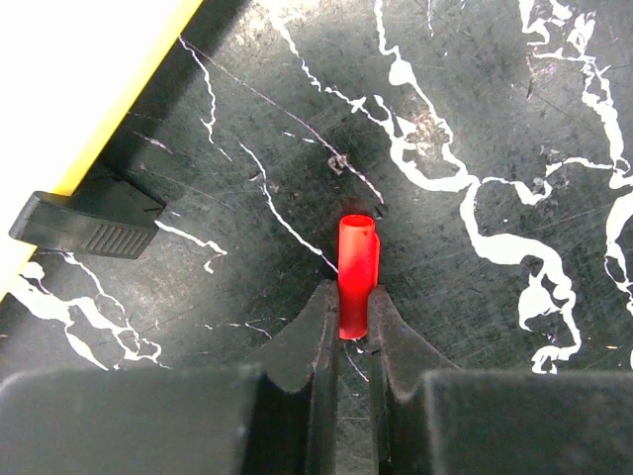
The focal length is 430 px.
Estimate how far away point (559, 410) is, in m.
0.031
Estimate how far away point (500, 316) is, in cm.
16.2
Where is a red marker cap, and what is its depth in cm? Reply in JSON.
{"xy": [357, 235], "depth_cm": 13.1}
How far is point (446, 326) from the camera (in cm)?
16.2
